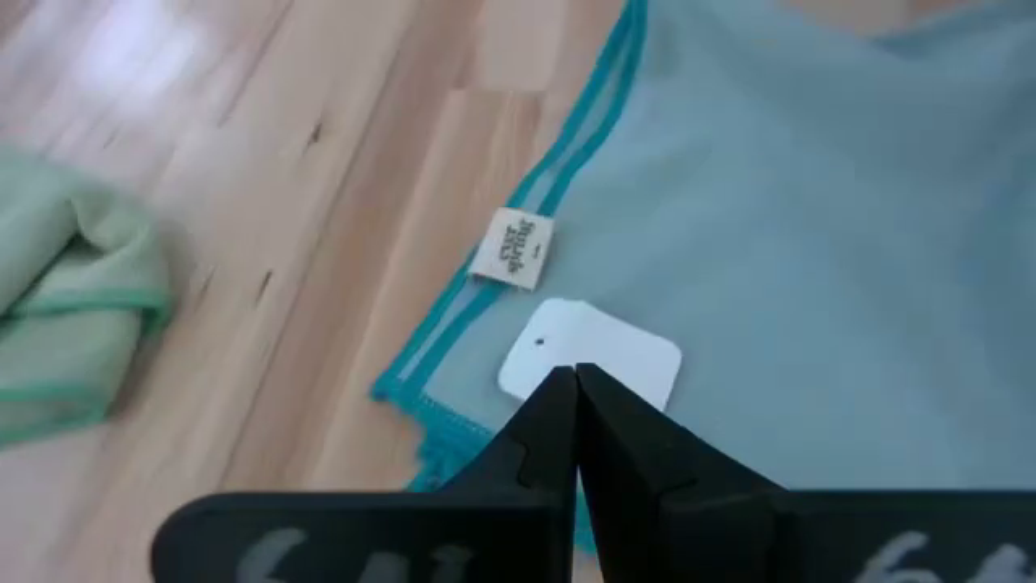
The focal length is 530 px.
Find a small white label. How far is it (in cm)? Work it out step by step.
Pixel: (512, 250)
Edge pixels: (484, 239), (544, 255)
Apparent size = √((544 - 484)² + (255 - 239)²) = 62 px
Physical size ≈ 2.3 cm
Distance = focal length × physical size / apparent size = 530 × 2.3 / 62 = 19.7 cm
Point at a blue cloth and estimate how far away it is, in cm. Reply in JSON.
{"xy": [793, 211], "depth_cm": 17.9}
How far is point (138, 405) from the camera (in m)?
0.19
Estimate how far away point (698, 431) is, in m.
0.15
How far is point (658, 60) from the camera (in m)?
0.22
